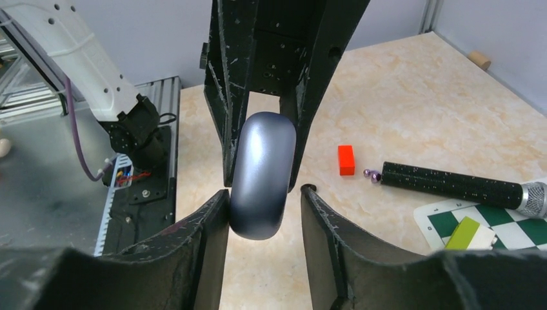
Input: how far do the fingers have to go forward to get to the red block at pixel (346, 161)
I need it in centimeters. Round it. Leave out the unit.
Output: 22
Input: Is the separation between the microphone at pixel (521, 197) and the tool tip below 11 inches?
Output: No.
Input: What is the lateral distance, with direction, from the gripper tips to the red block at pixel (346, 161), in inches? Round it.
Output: right by 5
